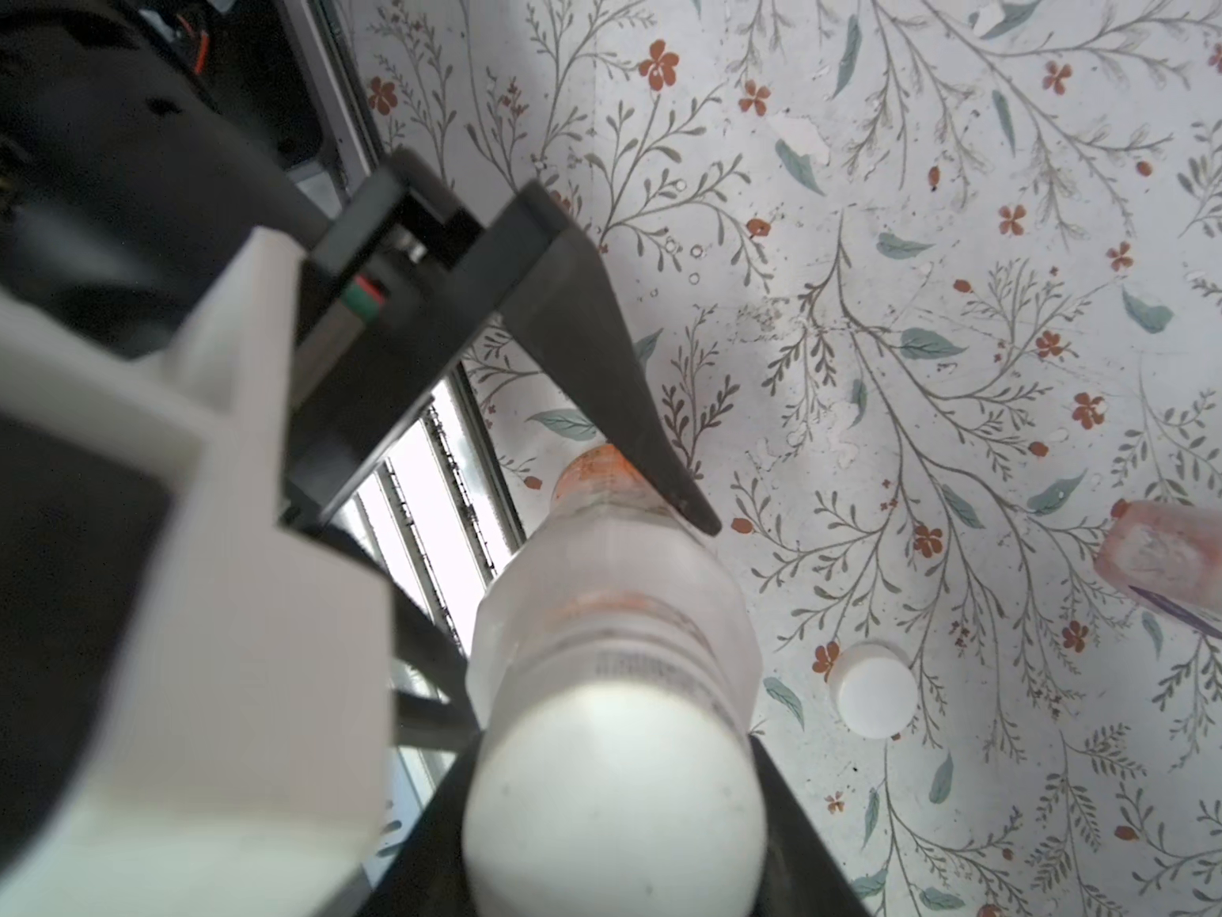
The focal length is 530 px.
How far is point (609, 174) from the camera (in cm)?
24.9
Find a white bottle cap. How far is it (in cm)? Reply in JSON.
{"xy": [870, 675], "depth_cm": 26.1}
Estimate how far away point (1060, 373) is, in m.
0.256
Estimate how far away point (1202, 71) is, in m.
0.245
